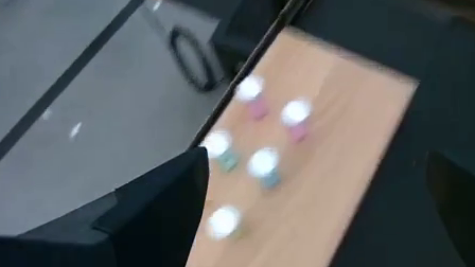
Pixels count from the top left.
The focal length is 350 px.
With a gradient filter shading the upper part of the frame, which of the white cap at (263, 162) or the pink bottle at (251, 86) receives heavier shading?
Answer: the pink bottle
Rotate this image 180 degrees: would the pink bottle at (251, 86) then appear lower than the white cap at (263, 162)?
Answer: yes
